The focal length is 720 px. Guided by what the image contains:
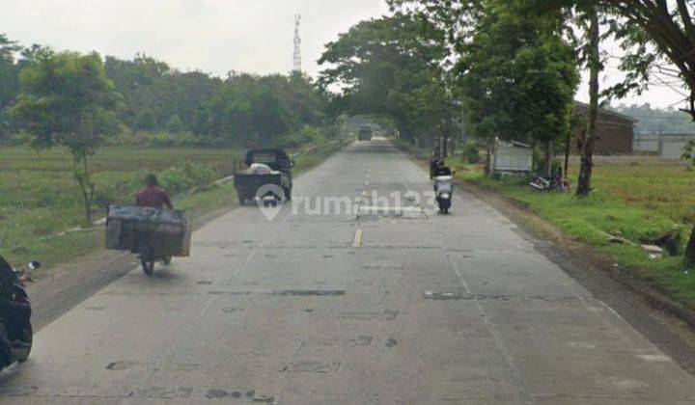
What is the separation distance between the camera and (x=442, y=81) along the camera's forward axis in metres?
36.9

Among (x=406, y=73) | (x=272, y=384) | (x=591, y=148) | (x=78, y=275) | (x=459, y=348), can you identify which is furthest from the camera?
(x=406, y=73)

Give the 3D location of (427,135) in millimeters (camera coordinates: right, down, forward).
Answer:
(8768, -7386, 79562)

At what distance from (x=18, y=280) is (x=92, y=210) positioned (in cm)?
1724

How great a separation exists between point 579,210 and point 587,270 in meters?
8.83

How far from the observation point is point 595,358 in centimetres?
766

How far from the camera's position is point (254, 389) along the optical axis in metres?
6.59

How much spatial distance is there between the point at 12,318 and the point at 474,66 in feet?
71.9

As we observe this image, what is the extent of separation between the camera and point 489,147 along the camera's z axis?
118 feet

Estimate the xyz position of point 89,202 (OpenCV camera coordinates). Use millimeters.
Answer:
(-7470, 14, 20906)

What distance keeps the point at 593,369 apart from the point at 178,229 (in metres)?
7.26

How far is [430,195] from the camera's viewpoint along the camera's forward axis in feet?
93.5

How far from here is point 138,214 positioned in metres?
12.0

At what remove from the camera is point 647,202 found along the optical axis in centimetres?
2544

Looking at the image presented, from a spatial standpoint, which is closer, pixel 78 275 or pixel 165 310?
pixel 165 310

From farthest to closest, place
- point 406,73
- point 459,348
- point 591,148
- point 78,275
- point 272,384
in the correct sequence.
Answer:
point 406,73
point 591,148
point 78,275
point 459,348
point 272,384

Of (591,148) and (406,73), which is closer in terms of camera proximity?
(591,148)

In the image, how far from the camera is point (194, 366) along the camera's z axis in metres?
7.23

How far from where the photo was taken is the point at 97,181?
100 ft

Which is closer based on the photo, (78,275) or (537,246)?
(78,275)

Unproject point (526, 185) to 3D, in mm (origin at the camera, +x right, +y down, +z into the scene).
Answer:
(7724, -729, 31172)

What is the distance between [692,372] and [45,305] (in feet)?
26.8

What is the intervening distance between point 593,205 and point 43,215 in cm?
1680
